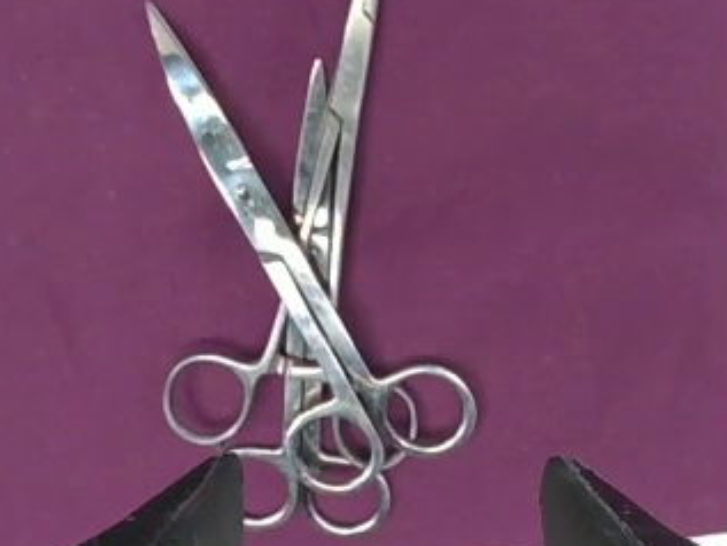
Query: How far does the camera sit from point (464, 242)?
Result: 235 mm.
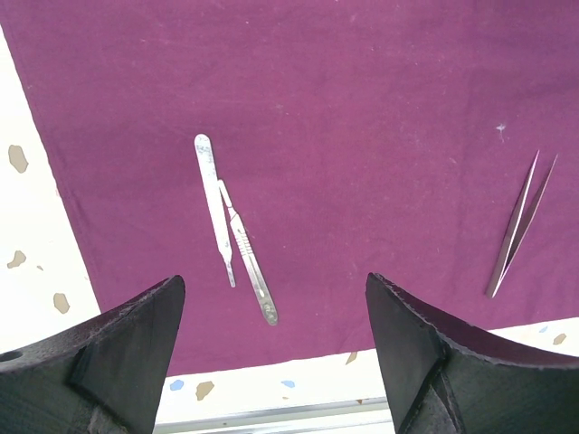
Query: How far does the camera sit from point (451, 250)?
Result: 301 mm.
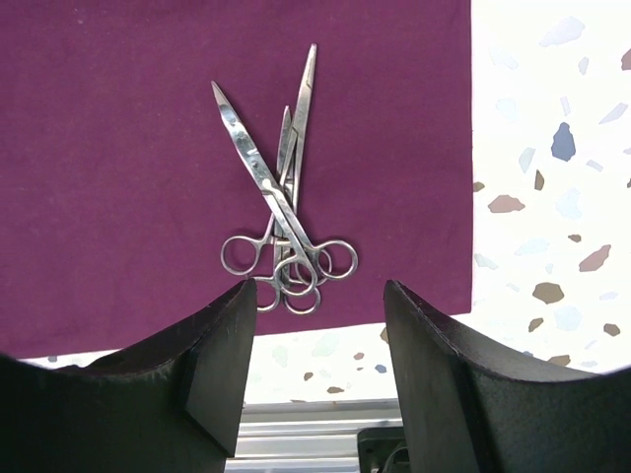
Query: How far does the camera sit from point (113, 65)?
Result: 204 mm.
